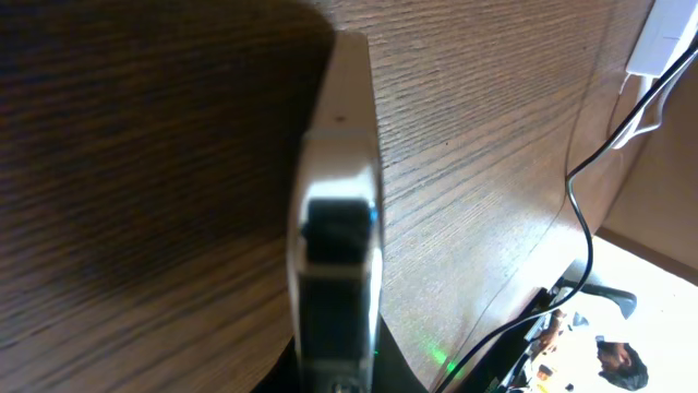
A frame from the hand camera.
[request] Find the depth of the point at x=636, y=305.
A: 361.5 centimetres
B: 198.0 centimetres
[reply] B
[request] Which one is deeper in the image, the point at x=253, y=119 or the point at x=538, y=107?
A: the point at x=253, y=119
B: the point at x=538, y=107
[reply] B
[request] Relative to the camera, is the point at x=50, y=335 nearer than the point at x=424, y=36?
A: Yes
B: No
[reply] A
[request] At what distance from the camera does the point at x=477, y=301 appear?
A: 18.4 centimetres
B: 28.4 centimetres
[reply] B
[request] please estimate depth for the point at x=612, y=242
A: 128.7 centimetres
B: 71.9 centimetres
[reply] B
